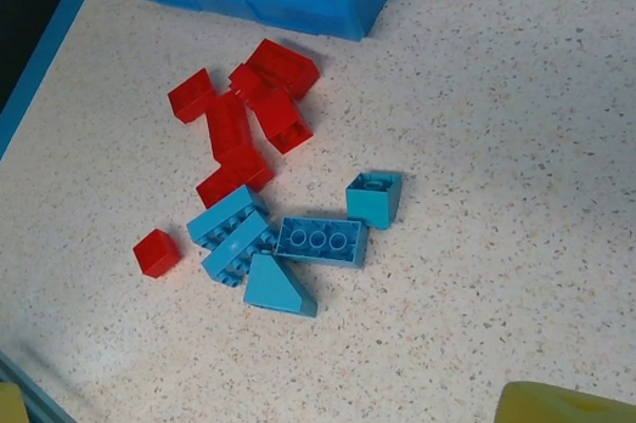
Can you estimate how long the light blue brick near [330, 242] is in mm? 68
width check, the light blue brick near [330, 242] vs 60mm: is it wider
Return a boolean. false
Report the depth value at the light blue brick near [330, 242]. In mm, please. 355
